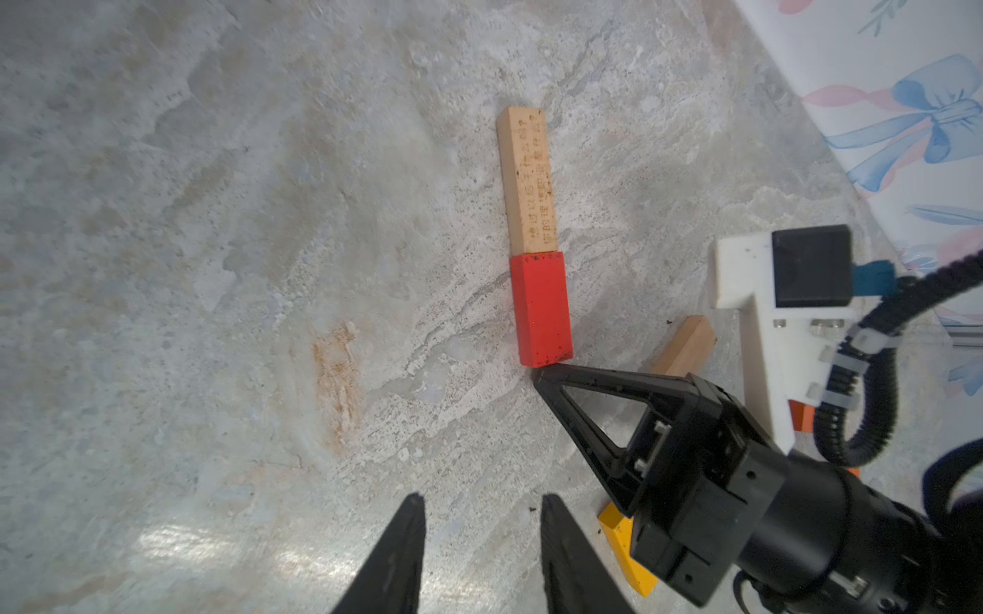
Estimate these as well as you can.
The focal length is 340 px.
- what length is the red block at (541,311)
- Around 2.3 in long.
